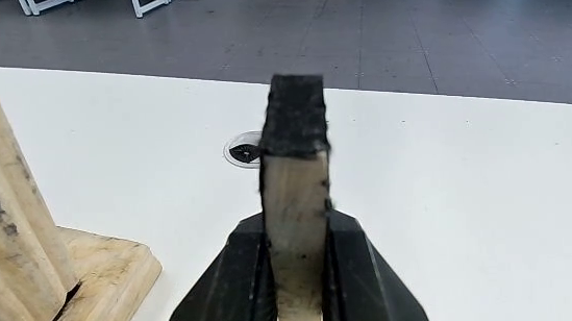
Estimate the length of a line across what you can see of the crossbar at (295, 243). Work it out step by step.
Actual size ≈ 1.3 cm
Endpoints: (267, 243), (324, 243)
Apparent size = 324 − 267 = 57 px
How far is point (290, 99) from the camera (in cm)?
7.4
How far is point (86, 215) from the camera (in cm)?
22.8
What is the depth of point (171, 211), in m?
0.231
